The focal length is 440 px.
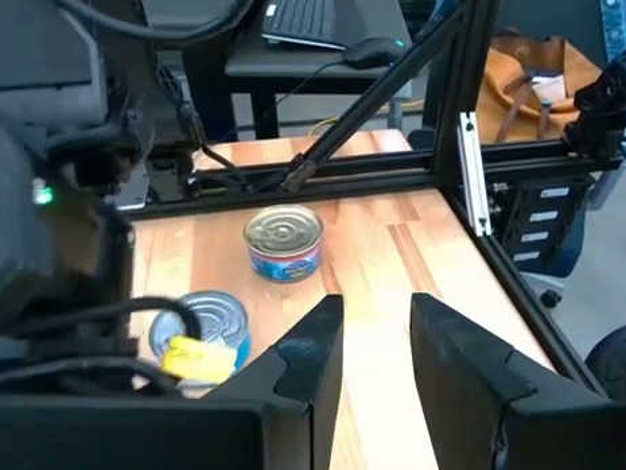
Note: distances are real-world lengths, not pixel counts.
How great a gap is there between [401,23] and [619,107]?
0.511m

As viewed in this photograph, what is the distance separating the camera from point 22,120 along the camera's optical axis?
18.9 centimetres

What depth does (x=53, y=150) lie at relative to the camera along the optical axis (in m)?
0.184

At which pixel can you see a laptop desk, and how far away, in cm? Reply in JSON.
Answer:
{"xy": [357, 14], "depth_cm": 95.4}

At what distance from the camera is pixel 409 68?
486 mm

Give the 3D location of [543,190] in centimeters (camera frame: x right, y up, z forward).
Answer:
(33.4, 6.4, 60.9)

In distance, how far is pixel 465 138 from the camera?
0.527 metres

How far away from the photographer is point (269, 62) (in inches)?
30.91

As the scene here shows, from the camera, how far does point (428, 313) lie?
91 mm

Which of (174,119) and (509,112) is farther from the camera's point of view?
(509,112)

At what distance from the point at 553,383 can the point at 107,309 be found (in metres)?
0.172

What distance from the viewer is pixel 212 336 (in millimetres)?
381

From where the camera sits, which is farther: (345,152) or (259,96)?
(259,96)

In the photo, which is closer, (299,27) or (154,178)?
(154,178)

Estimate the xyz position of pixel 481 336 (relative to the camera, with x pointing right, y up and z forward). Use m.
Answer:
(0.031, -0.019, 0.079)

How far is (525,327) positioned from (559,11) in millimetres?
966

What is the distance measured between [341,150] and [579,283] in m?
1.235

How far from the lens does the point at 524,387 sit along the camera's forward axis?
0.198 feet
